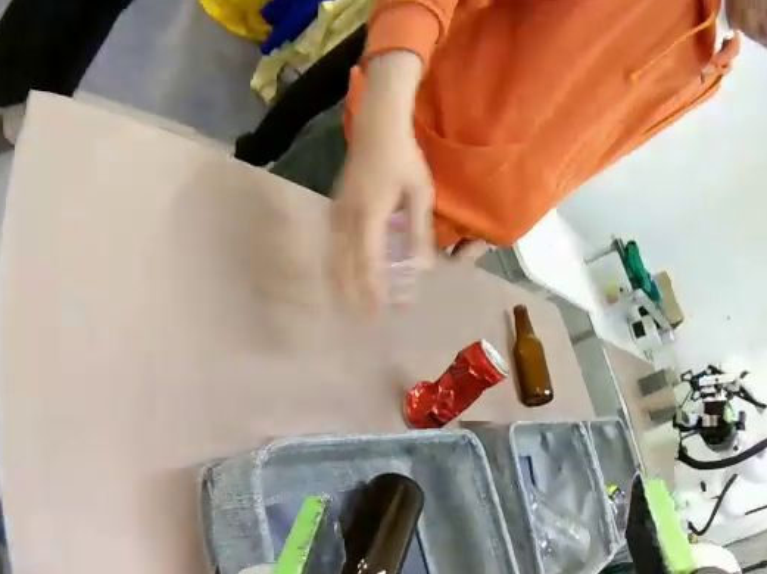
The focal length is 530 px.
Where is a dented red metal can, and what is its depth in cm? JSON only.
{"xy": [454, 387], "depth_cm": 57.2}
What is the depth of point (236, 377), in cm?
43.7
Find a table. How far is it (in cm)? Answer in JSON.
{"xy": [143, 367], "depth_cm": 36.9}
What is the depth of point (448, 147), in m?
0.68
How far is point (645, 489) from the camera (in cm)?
12.0
